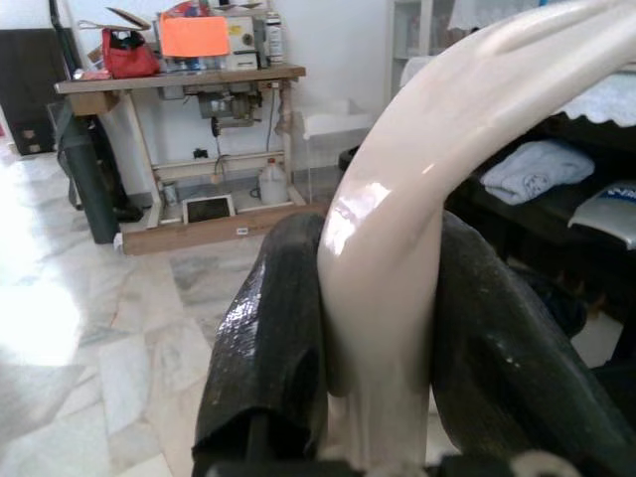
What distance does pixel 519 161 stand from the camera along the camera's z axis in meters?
1.078

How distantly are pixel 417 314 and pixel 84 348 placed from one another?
1415 millimetres

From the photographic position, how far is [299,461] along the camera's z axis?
72 mm

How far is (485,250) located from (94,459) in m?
1.125

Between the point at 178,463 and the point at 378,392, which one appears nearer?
the point at 378,392

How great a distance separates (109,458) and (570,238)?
3.849ft

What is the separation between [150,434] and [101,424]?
0.447 feet

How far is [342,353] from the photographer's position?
0.069 metres

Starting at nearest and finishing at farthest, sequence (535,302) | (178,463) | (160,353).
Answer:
1. (535,302)
2. (178,463)
3. (160,353)

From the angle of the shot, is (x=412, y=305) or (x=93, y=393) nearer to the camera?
(x=412, y=305)

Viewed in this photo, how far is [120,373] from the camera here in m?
1.130

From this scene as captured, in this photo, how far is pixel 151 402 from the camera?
1.035 metres

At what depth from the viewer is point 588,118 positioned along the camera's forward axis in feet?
3.086

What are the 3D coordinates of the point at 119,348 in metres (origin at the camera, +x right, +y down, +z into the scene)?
(-0.609, 0.353, 1.218)

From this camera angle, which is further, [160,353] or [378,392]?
[160,353]

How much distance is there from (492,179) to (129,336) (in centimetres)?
118.6

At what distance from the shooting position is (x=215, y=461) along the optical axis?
0.070 metres

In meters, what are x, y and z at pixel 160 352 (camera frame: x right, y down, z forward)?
(-0.474, 0.358, 1.193)

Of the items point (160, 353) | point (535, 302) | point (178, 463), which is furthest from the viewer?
point (160, 353)

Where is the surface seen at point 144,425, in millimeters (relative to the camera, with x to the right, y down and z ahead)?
(-428, 474, 978)

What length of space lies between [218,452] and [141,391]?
116.6 cm

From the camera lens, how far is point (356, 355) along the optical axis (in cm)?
6.8

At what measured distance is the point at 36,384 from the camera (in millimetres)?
1108
